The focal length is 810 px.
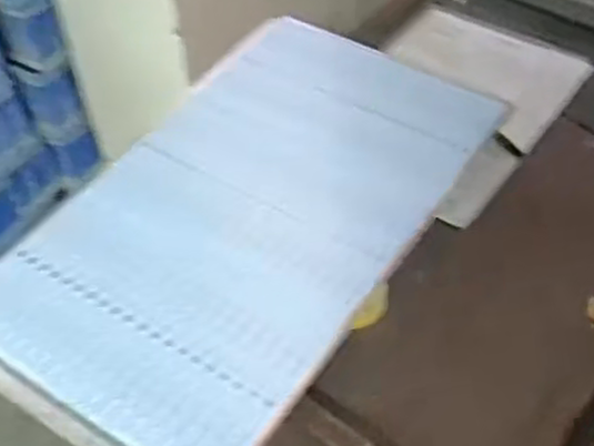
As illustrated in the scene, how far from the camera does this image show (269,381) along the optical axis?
1.958 ft

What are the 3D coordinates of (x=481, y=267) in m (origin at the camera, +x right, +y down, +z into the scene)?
(0.170, 0.041, 0.742)

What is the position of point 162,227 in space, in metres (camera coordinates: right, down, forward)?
(-0.113, 0.003, 0.692)

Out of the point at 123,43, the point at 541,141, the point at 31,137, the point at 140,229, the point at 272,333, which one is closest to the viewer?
the point at 272,333

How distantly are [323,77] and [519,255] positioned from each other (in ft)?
0.930

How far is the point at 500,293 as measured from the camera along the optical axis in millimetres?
730

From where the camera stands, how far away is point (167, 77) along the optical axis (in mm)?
1427

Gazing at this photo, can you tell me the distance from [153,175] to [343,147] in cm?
18.7

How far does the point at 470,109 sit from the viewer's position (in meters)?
0.807

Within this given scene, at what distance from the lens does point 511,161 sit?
0.789 m

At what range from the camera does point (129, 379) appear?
604 mm

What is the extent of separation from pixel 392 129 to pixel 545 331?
0.804 feet

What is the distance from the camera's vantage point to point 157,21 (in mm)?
1361

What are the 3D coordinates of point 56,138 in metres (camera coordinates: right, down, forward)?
(-0.519, -0.186, 1.760)

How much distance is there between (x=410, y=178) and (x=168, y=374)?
0.289m

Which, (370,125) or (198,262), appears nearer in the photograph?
(198,262)

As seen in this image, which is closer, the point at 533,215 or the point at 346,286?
the point at 346,286

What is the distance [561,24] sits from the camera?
0.913 meters

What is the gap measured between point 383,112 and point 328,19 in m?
0.867

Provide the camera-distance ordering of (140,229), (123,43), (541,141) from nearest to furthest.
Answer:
(140,229) → (541,141) → (123,43)

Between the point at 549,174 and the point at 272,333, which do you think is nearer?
the point at 272,333

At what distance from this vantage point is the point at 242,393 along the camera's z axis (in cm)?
59.1

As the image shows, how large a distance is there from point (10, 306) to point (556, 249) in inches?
18.11
